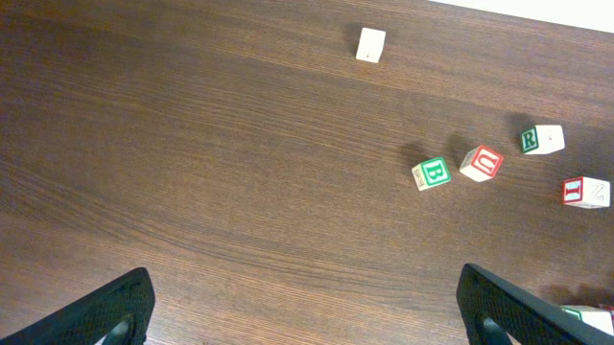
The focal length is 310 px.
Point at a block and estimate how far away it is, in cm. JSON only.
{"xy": [483, 161], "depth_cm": 36.9}
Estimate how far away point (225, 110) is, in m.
0.420
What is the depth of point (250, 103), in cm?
42.2
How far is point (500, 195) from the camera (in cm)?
39.1
